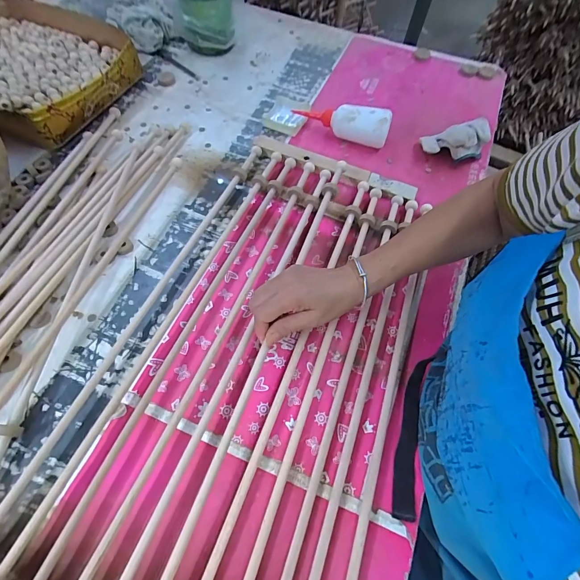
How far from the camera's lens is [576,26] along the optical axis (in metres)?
1.13

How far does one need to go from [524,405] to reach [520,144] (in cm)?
159.4

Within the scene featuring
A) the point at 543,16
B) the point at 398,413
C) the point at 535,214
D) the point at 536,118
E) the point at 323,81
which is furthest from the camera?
the point at 536,118

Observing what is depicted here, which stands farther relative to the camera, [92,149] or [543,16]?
[543,16]

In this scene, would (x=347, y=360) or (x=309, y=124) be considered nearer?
(x=347, y=360)

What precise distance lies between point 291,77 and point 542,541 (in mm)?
799

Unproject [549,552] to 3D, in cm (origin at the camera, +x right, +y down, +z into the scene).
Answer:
(14.9, 15.1, 19.7)

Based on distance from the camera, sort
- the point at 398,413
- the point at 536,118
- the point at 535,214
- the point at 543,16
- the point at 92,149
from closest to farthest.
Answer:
1. the point at 535,214
2. the point at 398,413
3. the point at 92,149
4. the point at 543,16
5. the point at 536,118

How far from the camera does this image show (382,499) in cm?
36.7

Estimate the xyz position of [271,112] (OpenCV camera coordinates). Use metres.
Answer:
(-0.035, -0.340, 0.658)

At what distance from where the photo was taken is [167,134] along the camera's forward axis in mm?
604

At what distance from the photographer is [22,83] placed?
62.8 centimetres

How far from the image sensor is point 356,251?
0.53m

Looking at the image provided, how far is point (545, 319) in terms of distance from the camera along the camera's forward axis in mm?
236

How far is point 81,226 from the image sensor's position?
501mm

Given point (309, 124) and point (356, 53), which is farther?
point (356, 53)

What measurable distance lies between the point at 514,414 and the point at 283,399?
0.25 m

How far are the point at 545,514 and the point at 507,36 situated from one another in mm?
1594

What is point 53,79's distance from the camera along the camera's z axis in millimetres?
640

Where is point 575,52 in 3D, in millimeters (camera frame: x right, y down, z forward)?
(990, -824, 1191)

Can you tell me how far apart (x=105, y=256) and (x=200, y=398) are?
9.73 inches

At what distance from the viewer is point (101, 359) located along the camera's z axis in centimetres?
42.8

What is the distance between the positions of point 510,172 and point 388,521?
1.269ft
